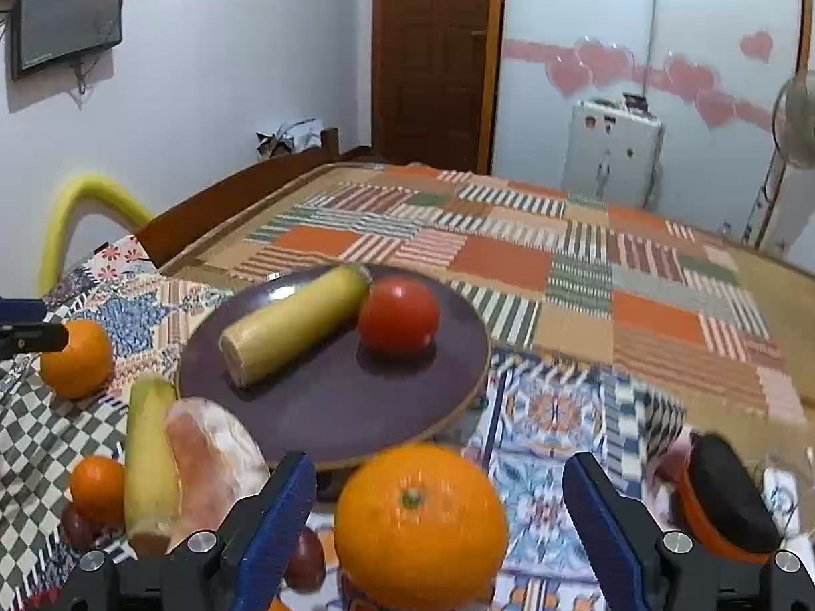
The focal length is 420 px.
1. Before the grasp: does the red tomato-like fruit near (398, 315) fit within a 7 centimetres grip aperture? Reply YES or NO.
YES
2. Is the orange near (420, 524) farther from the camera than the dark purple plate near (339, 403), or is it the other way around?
the dark purple plate
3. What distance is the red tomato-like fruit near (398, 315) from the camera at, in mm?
233 millimetres
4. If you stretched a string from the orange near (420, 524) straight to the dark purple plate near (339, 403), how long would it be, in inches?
4.5 inches
